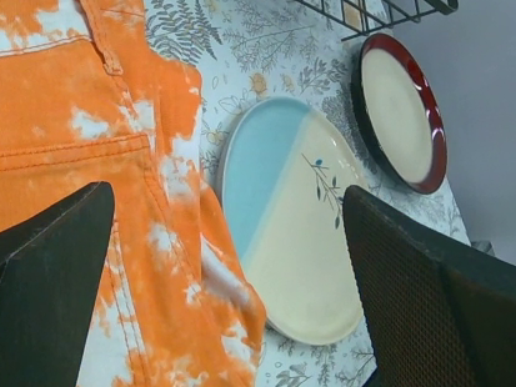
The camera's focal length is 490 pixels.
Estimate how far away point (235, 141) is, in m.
0.39
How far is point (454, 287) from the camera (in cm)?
7.4
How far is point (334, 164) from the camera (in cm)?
47.4
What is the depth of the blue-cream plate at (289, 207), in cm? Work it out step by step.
True size: about 20.7 cm
Opposite edges: (262, 101), (344, 337)
Apparent size = sqrt((344 - 262)^2 + (337 - 101)^2) = 250 px
Distance from the camera = focal length * true size / apparent size = 490 * 20.7 / 250 = 40.6 cm
